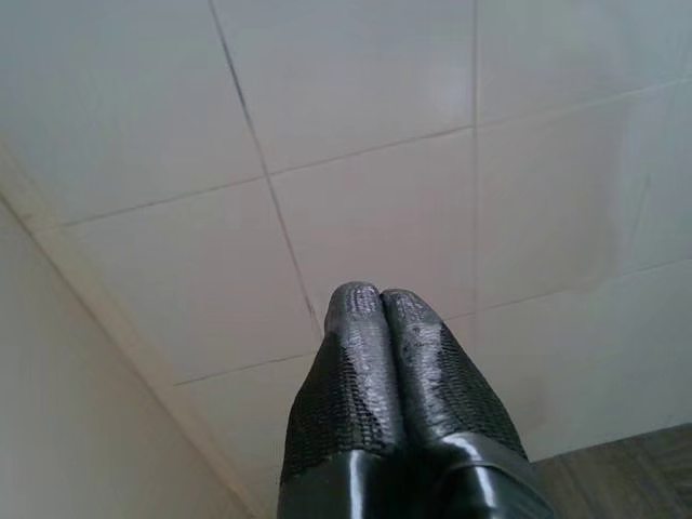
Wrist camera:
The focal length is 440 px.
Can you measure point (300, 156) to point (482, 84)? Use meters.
Just about 0.173 meters.
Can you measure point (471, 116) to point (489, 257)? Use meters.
Just about 0.177 meters.
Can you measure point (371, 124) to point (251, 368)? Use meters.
Just about 0.345 meters.
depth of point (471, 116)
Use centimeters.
Maybe 39.8 centimeters.
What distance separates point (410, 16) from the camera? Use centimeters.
33.8 centimeters.
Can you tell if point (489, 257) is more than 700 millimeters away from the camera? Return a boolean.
False
